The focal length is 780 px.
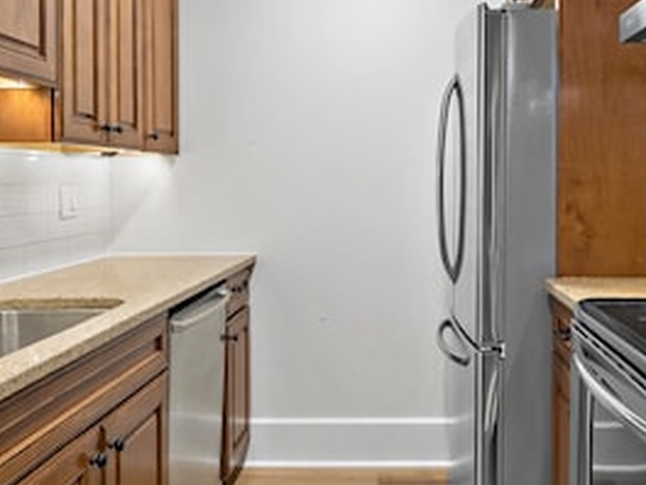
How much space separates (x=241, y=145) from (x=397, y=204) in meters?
0.74

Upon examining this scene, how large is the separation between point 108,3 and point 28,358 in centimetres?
159

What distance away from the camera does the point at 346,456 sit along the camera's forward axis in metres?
3.48

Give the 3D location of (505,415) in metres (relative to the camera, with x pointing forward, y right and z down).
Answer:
(2.31, 0.54, 0.50)

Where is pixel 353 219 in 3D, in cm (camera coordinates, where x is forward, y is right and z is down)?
(345, 14, -11)

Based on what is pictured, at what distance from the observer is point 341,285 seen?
347cm

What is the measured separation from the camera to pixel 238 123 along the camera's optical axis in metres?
3.48

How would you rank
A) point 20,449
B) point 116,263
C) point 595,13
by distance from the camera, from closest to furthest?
point 20,449 → point 595,13 → point 116,263

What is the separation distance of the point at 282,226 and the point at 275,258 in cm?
14

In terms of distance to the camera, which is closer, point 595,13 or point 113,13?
point 595,13

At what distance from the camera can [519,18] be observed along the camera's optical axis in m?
2.24

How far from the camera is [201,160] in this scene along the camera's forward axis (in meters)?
3.51

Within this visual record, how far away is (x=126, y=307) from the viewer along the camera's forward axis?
6.70 ft

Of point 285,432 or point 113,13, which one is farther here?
point 285,432

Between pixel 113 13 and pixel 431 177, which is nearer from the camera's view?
pixel 113 13

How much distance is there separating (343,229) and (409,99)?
64 centimetres

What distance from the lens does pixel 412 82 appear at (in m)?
3.37

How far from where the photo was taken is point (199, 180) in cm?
351

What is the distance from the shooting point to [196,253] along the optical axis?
3.54 m

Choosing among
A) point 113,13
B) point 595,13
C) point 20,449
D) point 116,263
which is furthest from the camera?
point 116,263

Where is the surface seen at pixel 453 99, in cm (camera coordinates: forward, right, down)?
(258, 44, -48)

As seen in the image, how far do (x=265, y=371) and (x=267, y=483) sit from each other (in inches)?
18.9

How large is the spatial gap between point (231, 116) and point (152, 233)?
2.03 ft
